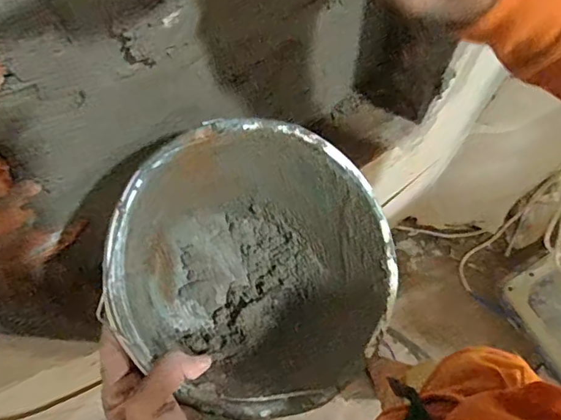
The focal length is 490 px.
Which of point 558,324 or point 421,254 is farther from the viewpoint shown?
point 421,254

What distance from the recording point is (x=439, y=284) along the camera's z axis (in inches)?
60.43

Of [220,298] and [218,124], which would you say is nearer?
[218,124]

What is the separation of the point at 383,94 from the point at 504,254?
3.373ft

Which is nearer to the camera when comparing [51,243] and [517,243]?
[51,243]

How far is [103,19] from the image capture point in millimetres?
334

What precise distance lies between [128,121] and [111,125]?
1.7cm

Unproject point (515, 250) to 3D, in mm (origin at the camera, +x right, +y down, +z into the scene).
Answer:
(725, 126, 1481)

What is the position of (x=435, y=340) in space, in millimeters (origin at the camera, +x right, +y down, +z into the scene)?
(489, 410, 1531)

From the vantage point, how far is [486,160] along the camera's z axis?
4.692ft

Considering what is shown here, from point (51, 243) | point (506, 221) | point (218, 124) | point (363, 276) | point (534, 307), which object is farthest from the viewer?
point (506, 221)

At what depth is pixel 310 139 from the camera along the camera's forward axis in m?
0.451

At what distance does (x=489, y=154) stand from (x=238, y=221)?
109.2 centimetres

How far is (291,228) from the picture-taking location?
1.816 feet

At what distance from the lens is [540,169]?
139.4 cm

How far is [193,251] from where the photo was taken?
548 millimetres

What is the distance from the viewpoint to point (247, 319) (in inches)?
20.71

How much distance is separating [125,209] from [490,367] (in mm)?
388

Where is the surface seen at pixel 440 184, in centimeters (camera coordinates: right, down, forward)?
(48.5, -7.8, 146.5)

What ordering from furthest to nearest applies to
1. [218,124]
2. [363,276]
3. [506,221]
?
[506,221]
[363,276]
[218,124]

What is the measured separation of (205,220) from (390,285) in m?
0.229

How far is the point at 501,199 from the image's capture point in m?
1.450

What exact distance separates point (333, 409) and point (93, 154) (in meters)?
1.193
